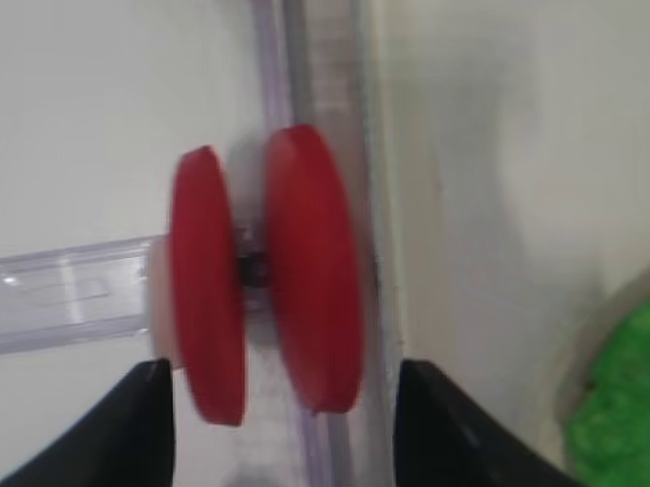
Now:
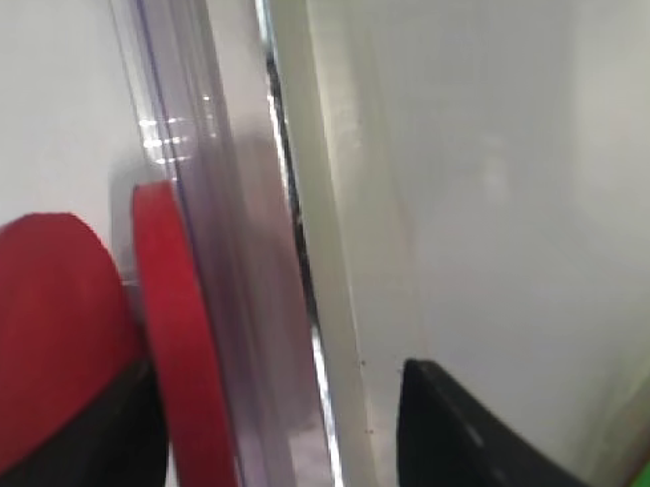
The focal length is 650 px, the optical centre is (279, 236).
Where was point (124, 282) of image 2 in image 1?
[233, 226]
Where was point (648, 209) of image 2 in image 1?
[603, 177]
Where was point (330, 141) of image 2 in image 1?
[385, 127]
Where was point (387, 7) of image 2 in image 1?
[426, 37]
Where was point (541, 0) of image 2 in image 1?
[527, 35]
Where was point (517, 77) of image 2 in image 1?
[513, 86]
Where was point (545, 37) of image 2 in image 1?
[531, 60]
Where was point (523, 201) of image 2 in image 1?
[518, 171]
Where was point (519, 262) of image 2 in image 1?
[516, 215]
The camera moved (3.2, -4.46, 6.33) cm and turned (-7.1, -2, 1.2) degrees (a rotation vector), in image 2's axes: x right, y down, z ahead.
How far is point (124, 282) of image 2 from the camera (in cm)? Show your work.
Same point in image 1: (233, 226)
Lens distortion: small
With the camera's turn undone = (233, 226) rotated by (7.1, 2, -1.2) degrees = (254, 146)
Parallax in y = 146 - 282 = -136 px
Pixels from centre = 146 - 236 = -90 px
Depth = (focal length * move down - pixels from centre * move ahead) / parallax = (650 * (-4.46) - (-90) * 6.33) / (-136) = (-2899 - (-569.7)) / (-136) = -2329.3 / (-136) = 17.1 cm
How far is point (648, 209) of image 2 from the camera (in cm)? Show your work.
Same point in image 1: (603, 177)
Lens distortion: small
With the camera's turn undone = (603, 177) rotated by (7.1, 2, -1.2) degrees = (637, 85)
Parallax in y = 85 - 209 = -124 px
Pixels from centre = 85 - 236 = -151 px
Depth = (focal length * move down - pixels from centre * move ahead) / parallax = (650 * (-4.46) - (-151) * 6.33) / (-124) = (-2899 - (-955.83)) / (-124) = -1943.17 / (-124) = 15.7 cm
